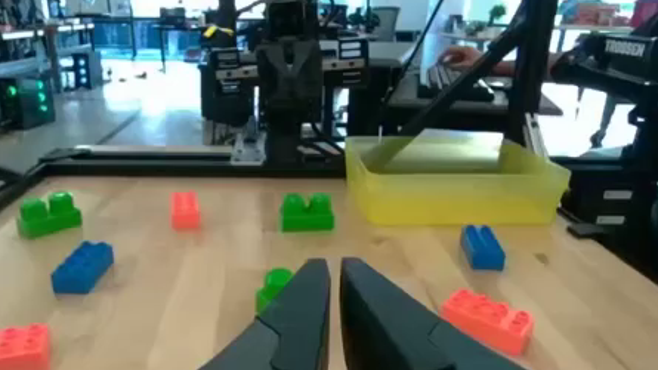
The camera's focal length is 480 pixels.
Prompt: Which side of the blue block @ (74, 278) is the inner side, facing the orange block @ (499, 324), in the image, right or left?
A. left B. right
Response: B

Prompt: In a left-right mirrored copy of this photo, which side shows the orange block @ (499, 324), right or left?
A. right B. left
Response: B

